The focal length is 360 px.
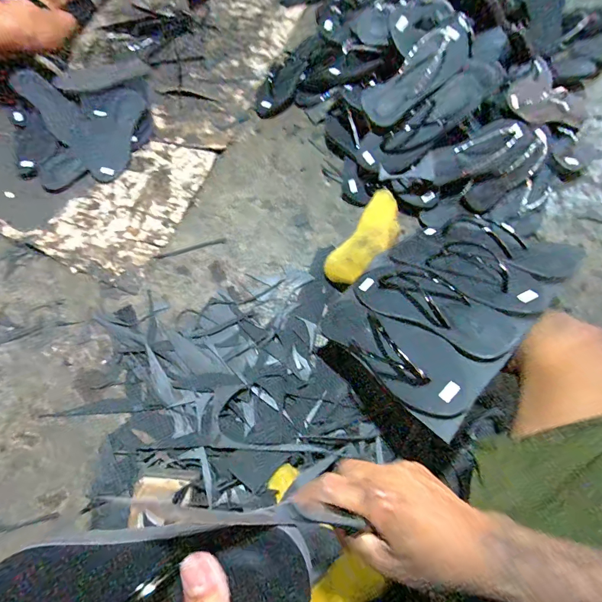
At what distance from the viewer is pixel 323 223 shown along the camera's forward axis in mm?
788

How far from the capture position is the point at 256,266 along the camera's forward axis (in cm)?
75.5

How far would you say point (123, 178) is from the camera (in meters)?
0.850

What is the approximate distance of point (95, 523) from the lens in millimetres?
583

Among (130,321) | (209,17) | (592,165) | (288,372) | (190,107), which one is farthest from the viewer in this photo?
(209,17)

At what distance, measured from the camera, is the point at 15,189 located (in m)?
0.851

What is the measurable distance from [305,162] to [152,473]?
720mm

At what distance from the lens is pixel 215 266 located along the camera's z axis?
76.1cm

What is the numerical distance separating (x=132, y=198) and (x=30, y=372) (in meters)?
0.423

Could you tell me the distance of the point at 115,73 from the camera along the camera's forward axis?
39.61 inches

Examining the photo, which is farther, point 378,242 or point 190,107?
point 190,107

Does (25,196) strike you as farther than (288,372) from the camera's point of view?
Yes

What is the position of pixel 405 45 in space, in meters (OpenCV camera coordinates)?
(0.197, -0.480, 0.669)

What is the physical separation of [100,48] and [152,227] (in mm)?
691

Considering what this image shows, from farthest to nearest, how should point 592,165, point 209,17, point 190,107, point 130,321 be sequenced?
point 209,17
point 190,107
point 592,165
point 130,321

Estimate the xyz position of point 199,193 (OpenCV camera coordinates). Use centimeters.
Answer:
(-23.8, -25.3, 83.4)

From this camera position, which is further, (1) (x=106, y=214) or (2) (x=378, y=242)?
(1) (x=106, y=214)

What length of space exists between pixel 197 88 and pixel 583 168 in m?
0.968

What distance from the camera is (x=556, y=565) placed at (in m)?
0.243

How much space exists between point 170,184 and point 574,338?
0.829 metres

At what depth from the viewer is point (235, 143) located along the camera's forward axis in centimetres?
88.3

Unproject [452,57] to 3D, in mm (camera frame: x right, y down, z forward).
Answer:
(288, -462, 675)

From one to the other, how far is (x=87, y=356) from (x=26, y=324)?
158 millimetres
